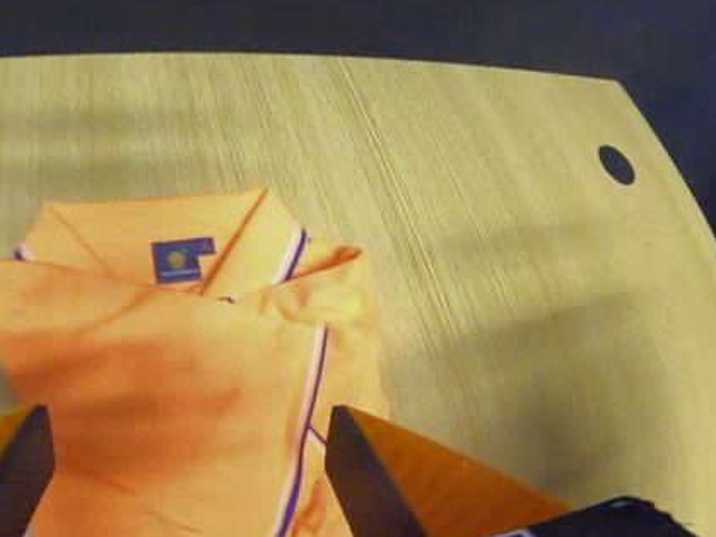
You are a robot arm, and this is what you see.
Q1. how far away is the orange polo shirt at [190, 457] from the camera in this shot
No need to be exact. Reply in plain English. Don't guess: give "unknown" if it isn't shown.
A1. I'd say 0.27m.

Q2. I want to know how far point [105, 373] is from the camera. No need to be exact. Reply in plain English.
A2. The depth is 0.28m.

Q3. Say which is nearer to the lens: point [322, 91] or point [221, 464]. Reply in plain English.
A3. The closer one is point [221, 464].

